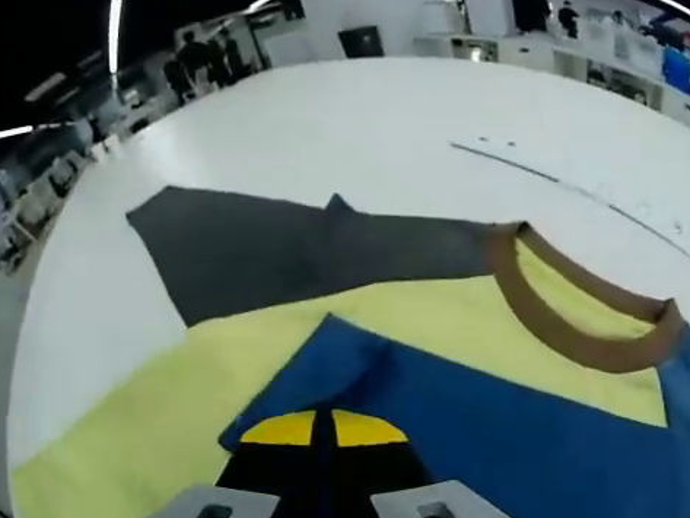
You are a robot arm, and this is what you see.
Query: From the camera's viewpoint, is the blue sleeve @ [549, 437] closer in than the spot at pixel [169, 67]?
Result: Yes.
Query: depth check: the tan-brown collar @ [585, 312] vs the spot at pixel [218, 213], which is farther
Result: The spot at pixel [218, 213].
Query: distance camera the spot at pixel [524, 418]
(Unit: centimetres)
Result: Approx. 10.4 centimetres.
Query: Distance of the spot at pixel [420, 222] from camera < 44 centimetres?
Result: Yes.
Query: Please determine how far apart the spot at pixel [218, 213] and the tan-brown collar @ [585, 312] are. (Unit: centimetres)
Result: Approx. 31.9 centimetres.
